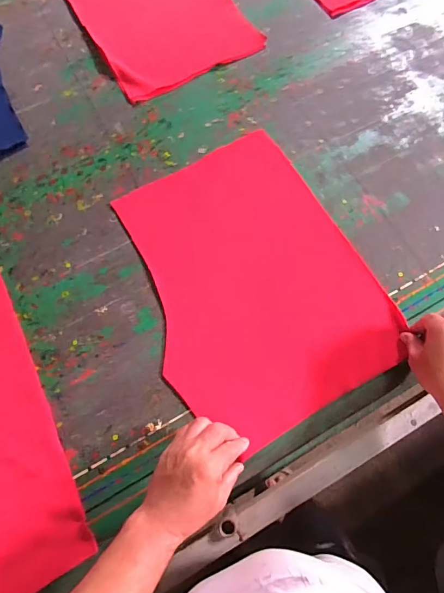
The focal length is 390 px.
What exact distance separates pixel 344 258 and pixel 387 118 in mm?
311

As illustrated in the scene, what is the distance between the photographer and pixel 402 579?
3.799 feet

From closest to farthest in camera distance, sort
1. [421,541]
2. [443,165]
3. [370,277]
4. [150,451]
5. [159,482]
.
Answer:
[159,482], [150,451], [370,277], [443,165], [421,541]

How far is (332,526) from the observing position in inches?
26.96

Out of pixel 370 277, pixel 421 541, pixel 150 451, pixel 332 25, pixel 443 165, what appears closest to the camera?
pixel 150 451

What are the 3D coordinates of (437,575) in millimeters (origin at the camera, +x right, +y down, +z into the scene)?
(676, 876, 1121)

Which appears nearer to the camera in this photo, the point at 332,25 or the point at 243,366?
the point at 243,366

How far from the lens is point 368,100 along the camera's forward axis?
733mm

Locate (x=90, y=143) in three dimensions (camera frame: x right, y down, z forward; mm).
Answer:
(-242, -283, 754)

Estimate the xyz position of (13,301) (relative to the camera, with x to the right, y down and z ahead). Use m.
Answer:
(-0.331, 0.009, 0.650)

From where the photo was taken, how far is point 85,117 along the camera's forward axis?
776 millimetres

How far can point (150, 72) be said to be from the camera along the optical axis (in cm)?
79.2

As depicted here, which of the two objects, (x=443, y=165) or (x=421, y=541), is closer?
(x=443, y=165)

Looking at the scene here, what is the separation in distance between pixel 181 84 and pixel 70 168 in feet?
0.90

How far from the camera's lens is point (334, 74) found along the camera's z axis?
76.1 centimetres

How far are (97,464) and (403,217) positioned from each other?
2.035 feet

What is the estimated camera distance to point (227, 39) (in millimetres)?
810

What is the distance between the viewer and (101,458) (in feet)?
1.81

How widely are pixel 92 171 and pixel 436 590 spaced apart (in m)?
1.50

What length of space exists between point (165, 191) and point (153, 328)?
256 millimetres

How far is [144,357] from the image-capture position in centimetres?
59.7

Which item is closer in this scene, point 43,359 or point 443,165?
point 43,359

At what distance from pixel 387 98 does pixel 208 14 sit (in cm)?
42.0
